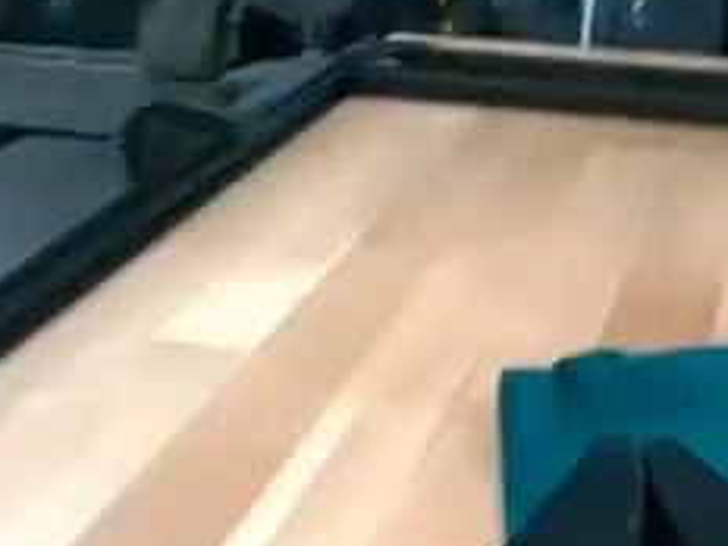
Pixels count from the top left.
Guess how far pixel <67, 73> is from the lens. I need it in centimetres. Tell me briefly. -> Estimated at 394.3 cm.
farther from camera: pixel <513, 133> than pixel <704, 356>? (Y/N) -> Y
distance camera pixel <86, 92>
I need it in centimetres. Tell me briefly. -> 369.8 cm, roughly.
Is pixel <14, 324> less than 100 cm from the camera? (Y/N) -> Y
